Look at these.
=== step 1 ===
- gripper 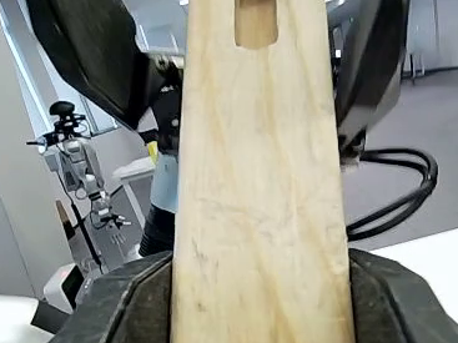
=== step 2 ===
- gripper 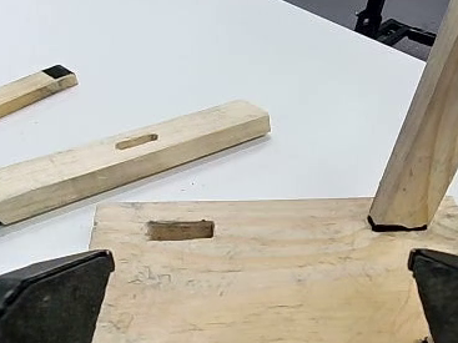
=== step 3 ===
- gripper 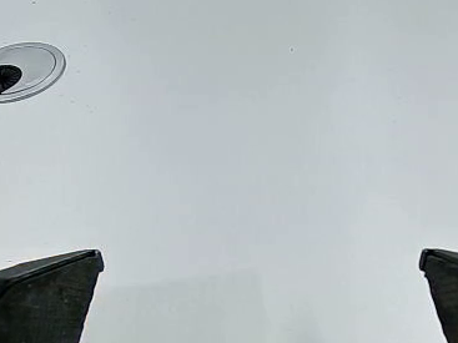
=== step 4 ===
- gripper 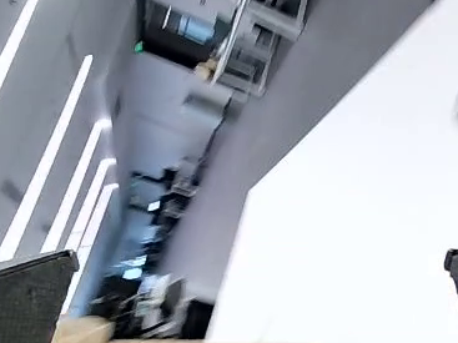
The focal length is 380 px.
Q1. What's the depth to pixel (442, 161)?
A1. about 31.1 cm

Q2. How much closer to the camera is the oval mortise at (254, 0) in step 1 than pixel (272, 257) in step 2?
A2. 8.7 cm

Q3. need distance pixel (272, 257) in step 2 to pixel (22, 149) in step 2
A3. about 21.9 cm

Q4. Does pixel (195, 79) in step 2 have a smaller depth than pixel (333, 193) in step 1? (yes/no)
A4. no

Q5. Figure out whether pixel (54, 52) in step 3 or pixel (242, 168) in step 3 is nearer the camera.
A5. pixel (242, 168) in step 3

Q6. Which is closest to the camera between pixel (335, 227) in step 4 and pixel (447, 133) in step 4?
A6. pixel (447, 133) in step 4

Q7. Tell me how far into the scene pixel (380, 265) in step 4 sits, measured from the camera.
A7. about 33.5 cm

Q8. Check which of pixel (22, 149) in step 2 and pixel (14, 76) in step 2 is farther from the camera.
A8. pixel (14, 76) in step 2

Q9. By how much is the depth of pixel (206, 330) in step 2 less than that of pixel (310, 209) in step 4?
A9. 38.1 cm

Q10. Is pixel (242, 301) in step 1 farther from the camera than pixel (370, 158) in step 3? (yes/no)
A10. no

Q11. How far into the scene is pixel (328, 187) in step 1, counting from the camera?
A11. about 9.0 cm

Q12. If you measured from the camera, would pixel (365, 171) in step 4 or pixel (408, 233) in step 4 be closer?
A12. pixel (408, 233) in step 4

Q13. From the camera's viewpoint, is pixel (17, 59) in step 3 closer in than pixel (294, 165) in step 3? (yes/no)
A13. no

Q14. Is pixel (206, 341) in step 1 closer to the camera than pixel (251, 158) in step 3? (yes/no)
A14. yes

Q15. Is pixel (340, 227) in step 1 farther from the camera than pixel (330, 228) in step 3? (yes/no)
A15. no

